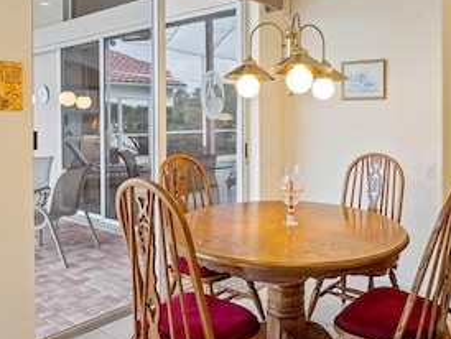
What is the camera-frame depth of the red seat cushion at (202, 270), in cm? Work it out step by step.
Edges: (178, 258), (225, 277)
Physical size across the view ≈ 29.0 cm
Size in the image = √((225 - 178)² + (277 - 258)²) = 51 px
Focal length ≈ 430 px
Distance = focal length · physical size / size in the image = 430 · 29.0 / 51 = 244.5 cm
